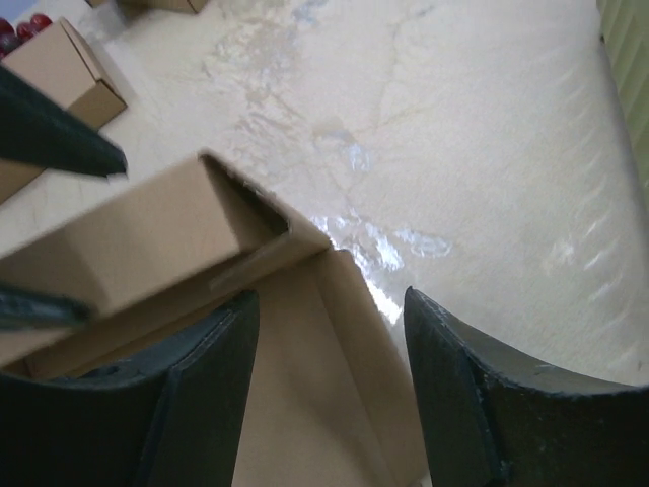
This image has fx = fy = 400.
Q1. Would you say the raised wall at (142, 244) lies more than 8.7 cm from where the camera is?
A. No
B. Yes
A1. B. Yes

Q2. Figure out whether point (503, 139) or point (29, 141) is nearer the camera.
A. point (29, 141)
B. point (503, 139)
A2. A. point (29, 141)

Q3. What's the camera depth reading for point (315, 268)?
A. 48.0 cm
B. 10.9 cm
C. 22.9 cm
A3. C. 22.9 cm

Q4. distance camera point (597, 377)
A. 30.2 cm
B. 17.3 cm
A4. B. 17.3 cm

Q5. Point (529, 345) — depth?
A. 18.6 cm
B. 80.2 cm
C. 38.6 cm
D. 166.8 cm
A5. A. 18.6 cm

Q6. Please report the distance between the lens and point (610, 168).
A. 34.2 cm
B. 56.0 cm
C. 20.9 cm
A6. C. 20.9 cm

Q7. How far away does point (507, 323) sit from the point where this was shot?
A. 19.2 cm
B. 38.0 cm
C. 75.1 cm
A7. A. 19.2 cm

